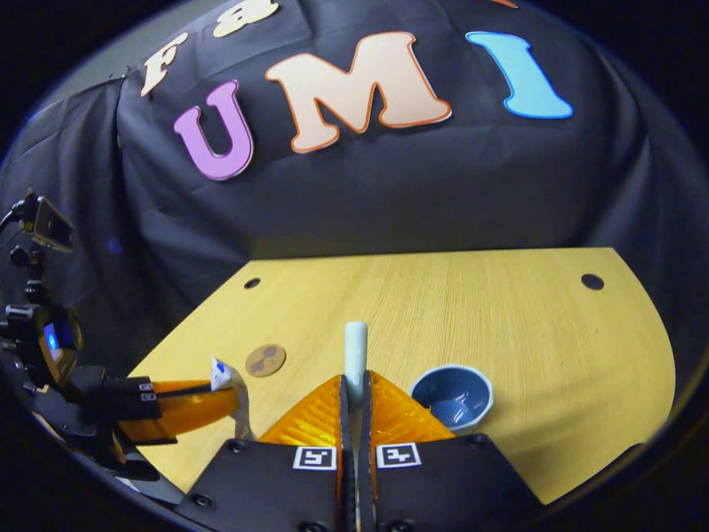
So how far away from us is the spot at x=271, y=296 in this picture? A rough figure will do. 0.61 m
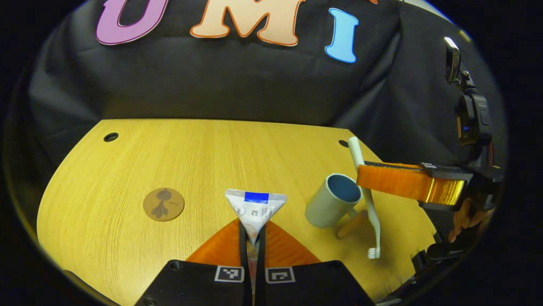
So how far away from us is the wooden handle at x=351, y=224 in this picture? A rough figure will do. 0.25 m
